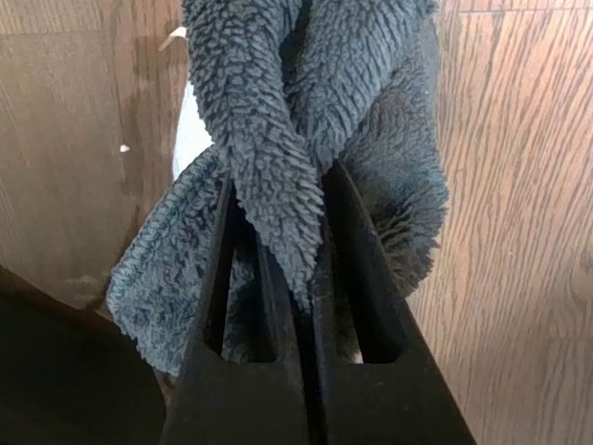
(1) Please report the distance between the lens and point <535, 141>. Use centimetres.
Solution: 50.9 cm
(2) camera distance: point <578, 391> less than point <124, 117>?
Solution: nope
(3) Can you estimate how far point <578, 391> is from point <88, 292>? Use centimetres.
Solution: 50.6 cm
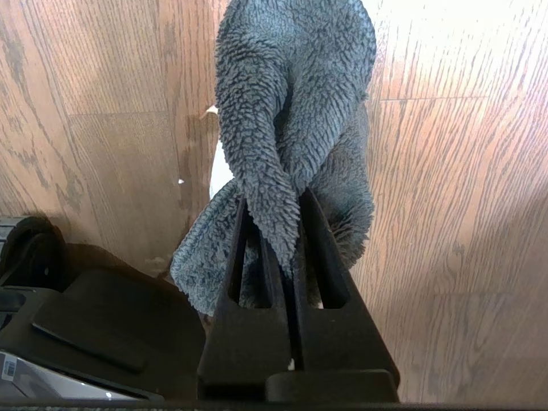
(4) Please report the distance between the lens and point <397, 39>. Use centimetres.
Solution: 41.8 cm
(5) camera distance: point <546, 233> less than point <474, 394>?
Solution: yep
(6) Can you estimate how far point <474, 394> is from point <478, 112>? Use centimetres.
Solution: 59.7 cm
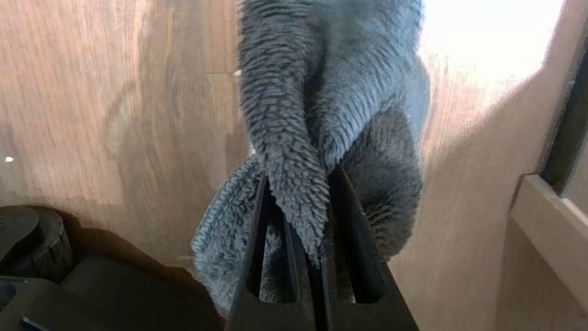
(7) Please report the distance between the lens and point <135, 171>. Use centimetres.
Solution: 49.5 cm
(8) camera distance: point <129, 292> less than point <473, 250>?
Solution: yep
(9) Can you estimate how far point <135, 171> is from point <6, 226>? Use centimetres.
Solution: 15.9 cm
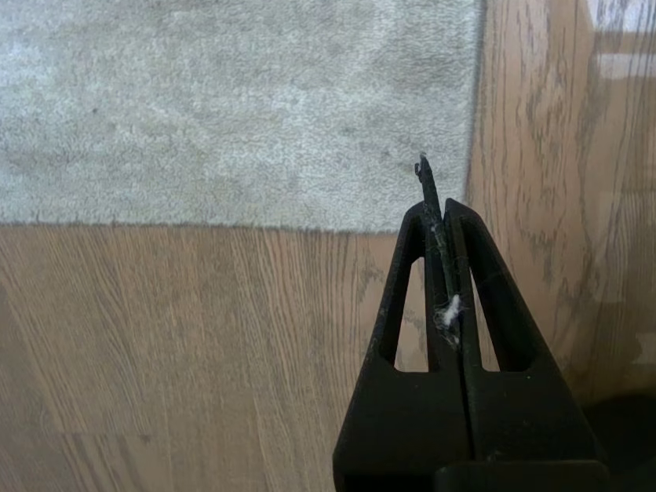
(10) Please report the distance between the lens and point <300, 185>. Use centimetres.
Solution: 48.0 cm
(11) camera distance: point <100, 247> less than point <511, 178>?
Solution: nope
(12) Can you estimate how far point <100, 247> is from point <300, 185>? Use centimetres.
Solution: 23.1 cm
